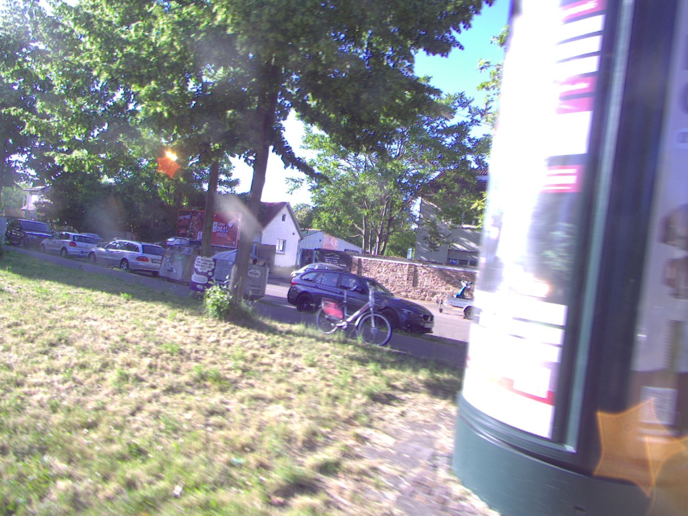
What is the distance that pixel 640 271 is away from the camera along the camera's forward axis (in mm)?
2474

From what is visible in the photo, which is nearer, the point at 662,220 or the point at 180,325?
the point at 662,220

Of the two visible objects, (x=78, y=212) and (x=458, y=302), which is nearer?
(x=458, y=302)

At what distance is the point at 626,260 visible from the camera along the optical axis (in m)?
2.44

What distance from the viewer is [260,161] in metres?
7.92

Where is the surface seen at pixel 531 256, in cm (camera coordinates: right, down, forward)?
(121, -1, 278)

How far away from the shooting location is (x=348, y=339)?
802 centimetres

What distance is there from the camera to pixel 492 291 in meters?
3.08

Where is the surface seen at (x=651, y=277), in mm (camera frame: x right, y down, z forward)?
(1725, 108, 2423)

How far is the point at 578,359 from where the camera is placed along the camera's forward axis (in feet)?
8.39

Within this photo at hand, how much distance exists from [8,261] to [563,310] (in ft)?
51.0

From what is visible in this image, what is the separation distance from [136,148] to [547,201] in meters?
7.64

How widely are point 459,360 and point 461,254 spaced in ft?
72.0

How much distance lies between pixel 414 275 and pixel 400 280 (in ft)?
3.24

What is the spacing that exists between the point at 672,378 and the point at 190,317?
23.7 feet

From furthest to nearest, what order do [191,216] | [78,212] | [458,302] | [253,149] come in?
[78,212]
[191,216]
[458,302]
[253,149]

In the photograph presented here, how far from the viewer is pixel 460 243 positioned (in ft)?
94.4

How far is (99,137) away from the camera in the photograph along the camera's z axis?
866cm

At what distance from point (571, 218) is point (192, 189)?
127 ft

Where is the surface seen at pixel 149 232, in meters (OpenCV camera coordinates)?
(-18.02, -2.25, 39.04)

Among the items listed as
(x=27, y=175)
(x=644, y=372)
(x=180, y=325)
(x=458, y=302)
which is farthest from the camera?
(x=458, y=302)

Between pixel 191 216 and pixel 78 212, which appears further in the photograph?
pixel 78 212

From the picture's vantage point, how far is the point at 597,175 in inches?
100
